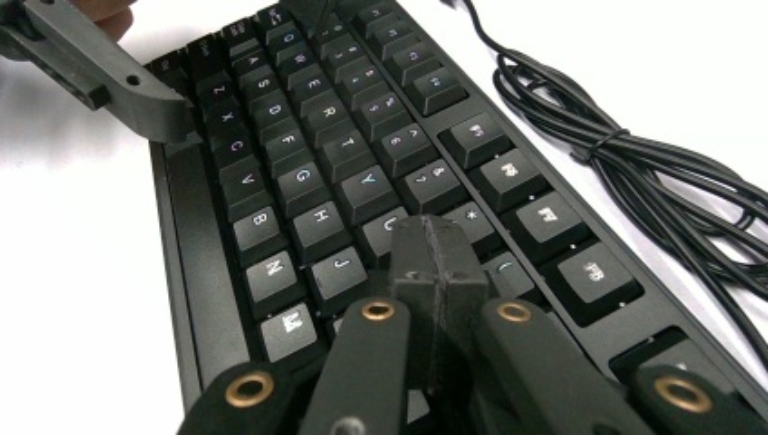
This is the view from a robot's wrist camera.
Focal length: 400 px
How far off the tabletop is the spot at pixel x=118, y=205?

0.000 m

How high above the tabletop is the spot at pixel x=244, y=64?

0.017 m

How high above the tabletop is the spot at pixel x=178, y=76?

0.016 m

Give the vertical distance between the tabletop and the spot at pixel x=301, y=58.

0.018 m

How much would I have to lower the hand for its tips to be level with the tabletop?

0.023 m

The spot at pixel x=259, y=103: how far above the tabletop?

0.018 m

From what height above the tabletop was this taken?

0.123 m

